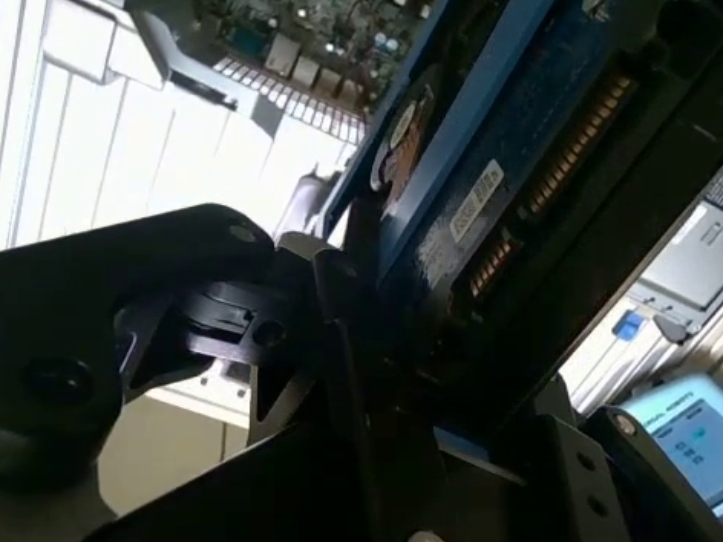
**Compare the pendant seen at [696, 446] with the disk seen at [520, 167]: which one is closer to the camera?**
disk

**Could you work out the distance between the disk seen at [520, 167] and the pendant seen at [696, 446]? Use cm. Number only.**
63.6

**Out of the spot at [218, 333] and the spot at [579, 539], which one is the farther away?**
spot at [218, 333]

